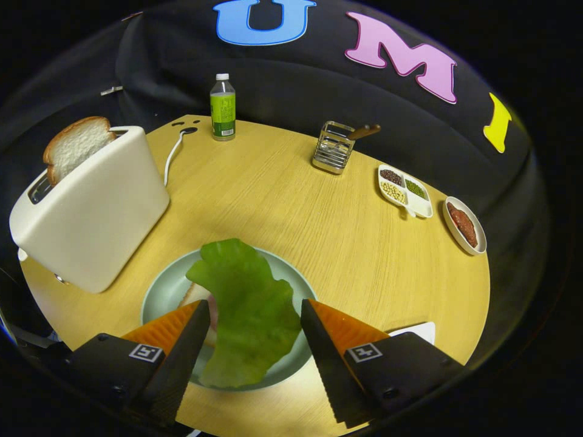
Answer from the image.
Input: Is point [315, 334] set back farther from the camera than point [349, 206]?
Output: No.
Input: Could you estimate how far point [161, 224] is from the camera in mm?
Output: About 261 millimetres.
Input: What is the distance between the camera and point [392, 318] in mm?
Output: About 229 millimetres.
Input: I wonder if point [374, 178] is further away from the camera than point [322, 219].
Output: Yes.
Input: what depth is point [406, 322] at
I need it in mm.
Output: About 226 millimetres.
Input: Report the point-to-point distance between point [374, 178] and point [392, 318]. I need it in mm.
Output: About 375 millimetres.
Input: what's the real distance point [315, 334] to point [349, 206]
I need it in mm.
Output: About 305 millimetres.
